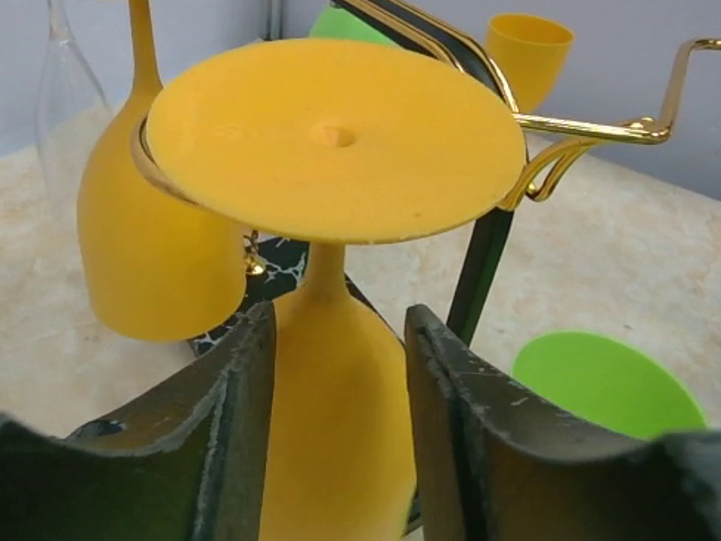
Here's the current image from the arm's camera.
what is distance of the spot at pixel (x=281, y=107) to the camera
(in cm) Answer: The camera is 11.7 cm from the spot at pixel (x=281, y=107).
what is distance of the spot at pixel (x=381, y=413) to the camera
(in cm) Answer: The camera is 14.5 cm from the spot at pixel (x=381, y=413).
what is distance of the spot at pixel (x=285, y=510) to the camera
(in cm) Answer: The camera is 14.7 cm from the spot at pixel (x=285, y=510).
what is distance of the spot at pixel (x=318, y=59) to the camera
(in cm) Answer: The camera is 13.2 cm from the spot at pixel (x=318, y=59).
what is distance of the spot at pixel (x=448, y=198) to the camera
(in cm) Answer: The camera is 10.0 cm from the spot at pixel (x=448, y=198).
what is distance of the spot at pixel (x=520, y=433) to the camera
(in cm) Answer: The camera is 7.2 cm from the spot at pixel (x=520, y=433).
